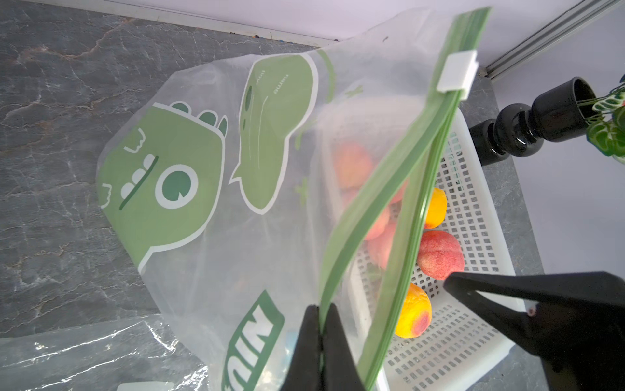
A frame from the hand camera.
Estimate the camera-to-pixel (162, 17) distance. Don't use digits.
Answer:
Three hundred twenty-two millimetres.
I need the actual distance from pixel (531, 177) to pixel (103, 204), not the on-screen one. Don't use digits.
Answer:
Eight hundred forty millimetres.
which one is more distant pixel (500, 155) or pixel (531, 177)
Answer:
Pixel (531, 177).
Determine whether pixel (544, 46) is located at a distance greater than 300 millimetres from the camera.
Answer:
Yes.
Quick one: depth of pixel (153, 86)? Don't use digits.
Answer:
Three hundred millimetres.
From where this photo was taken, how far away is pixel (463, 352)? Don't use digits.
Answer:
Two hundred eighty-five millimetres.
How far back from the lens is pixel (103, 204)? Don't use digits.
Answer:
Two hundred fifty-six millimetres.
